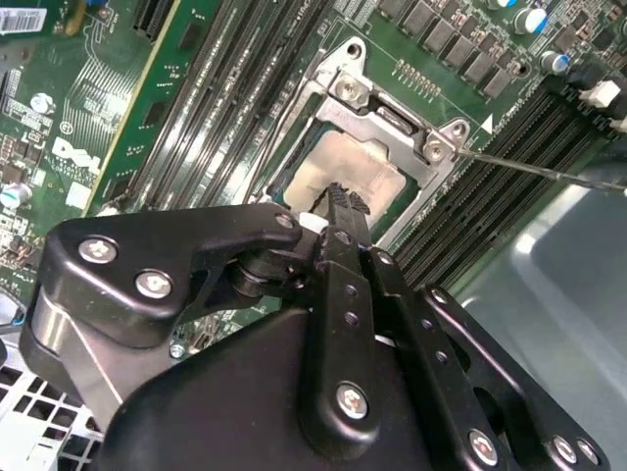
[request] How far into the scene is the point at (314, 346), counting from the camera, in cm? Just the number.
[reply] 7.2
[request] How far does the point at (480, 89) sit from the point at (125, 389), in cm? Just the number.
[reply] 15.9
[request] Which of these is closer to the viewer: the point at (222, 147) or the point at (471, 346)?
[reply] point at (471, 346)
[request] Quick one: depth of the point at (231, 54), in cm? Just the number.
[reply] 14.5
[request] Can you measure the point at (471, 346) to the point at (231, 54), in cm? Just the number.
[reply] 12.8
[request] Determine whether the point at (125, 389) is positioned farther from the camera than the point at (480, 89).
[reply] no
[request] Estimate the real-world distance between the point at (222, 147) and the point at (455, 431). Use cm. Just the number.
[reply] 13.4
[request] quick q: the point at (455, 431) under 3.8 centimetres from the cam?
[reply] no
